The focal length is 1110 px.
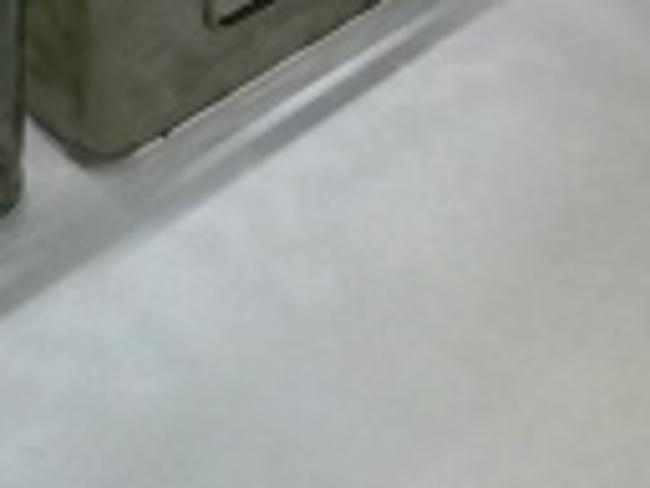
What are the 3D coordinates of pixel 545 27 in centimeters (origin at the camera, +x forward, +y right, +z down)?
(35.7, 7.0, -7.0)

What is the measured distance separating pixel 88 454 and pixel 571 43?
207mm

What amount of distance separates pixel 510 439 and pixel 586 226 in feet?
0.240

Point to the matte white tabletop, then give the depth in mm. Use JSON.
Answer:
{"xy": [474, 312], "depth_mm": 277}

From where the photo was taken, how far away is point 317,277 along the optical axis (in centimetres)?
27.5

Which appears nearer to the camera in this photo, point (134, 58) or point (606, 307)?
point (134, 58)

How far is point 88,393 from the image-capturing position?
0.242 metres

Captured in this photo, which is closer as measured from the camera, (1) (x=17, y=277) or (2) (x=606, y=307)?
(1) (x=17, y=277)

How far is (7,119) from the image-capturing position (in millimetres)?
241

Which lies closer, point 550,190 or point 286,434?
point 286,434

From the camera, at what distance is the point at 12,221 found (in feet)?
0.879

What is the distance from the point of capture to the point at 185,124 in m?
0.298

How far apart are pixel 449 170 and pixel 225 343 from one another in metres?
0.087

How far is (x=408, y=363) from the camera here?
26.4 cm

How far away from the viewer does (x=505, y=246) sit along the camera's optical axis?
29.3 cm

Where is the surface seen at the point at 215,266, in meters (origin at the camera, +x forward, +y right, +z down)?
(0.271, -0.027, 0.005)

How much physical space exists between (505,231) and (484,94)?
0.173ft

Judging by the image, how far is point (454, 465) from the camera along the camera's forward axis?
0.249 metres
